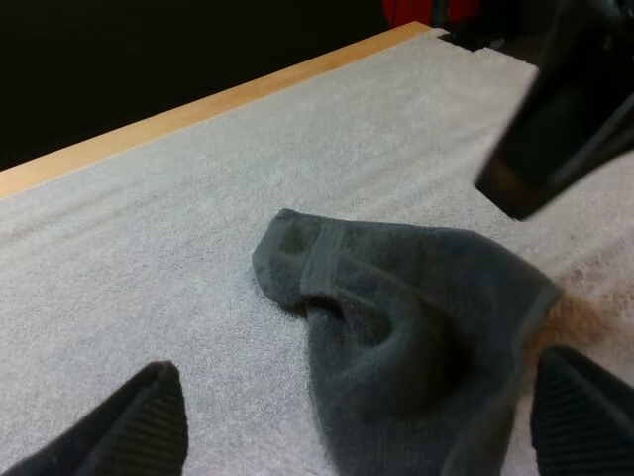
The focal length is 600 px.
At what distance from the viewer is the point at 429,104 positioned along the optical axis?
2.384 ft

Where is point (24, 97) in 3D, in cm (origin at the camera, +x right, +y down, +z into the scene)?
(-39.8, -19.6, 79.1)

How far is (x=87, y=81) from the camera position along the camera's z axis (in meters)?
0.824

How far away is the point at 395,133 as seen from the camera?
2.234ft

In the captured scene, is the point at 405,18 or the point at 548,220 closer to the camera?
the point at 548,220

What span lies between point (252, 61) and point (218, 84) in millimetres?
66

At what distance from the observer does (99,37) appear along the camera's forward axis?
825 mm

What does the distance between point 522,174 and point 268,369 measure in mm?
272

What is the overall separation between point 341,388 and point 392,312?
8.0 centimetres

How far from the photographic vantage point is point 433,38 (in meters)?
0.867

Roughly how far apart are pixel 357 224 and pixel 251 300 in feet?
0.408

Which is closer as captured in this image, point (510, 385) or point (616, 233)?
point (510, 385)

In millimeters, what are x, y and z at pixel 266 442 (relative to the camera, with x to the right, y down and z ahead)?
(-42, 129, 403)

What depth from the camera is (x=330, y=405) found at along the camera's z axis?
0.415 meters

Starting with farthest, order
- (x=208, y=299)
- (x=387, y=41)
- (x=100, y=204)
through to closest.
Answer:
(x=387, y=41), (x=100, y=204), (x=208, y=299)

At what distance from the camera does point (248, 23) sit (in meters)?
0.900

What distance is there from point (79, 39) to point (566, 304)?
2.303 ft

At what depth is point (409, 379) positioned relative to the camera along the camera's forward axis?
0.429 m

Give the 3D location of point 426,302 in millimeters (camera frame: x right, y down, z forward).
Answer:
(76, 43, 474)

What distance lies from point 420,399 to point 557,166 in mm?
230

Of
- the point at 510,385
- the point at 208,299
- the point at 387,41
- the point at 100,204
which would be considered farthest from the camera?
the point at 387,41

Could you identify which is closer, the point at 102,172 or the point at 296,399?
the point at 296,399

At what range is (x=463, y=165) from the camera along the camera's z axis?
628 millimetres
